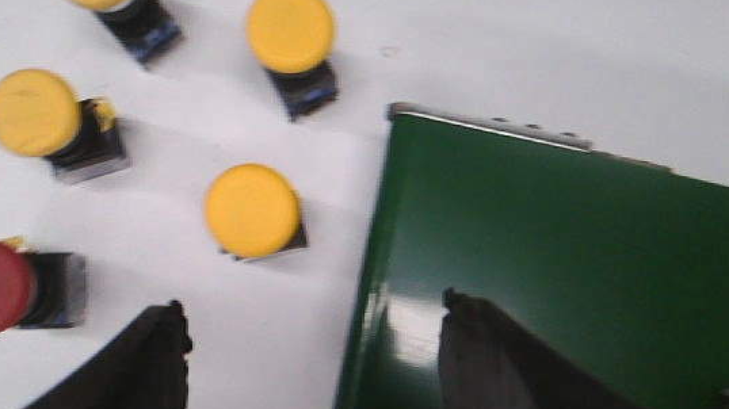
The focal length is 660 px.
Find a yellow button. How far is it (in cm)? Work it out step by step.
Pixel: (290, 19)
Edges: (247, 29), (334, 29)
Apparent size = 334 - 247 = 87 px
Actual size ~ 3.6 cm
Depth = focal length * actual size / apparent size = 660 * 3.6 / 87 = 27.3 cm
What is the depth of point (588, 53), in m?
0.348
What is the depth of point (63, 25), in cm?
36.0
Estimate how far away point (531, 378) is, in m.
0.089
